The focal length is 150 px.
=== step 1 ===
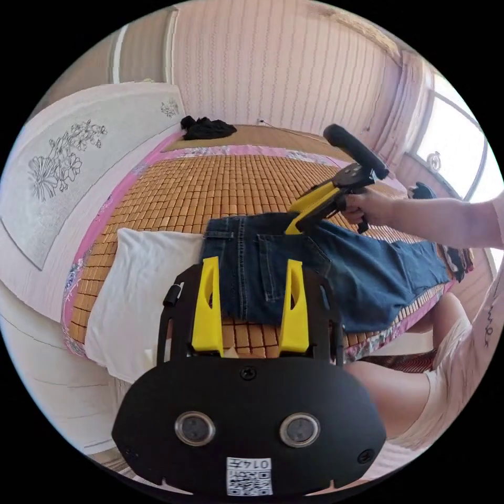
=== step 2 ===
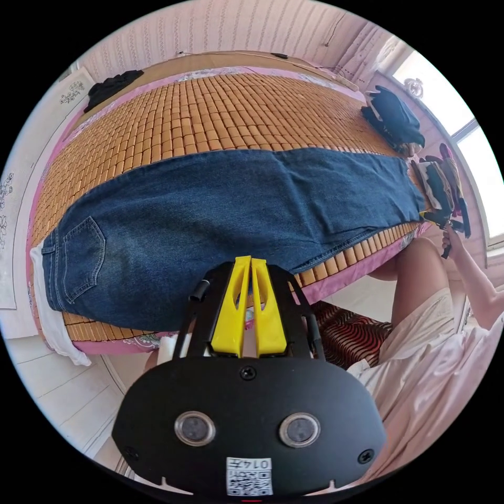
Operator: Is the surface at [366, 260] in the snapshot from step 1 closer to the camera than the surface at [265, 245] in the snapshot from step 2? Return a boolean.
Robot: False
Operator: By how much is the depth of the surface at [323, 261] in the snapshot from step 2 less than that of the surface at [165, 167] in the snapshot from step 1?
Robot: 0.331 m
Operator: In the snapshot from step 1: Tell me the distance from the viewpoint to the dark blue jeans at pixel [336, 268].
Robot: Approximately 0.288 m
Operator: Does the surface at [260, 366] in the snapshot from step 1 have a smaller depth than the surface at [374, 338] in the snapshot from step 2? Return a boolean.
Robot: True
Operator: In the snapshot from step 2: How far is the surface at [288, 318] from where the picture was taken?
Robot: Approximately 0.073 m
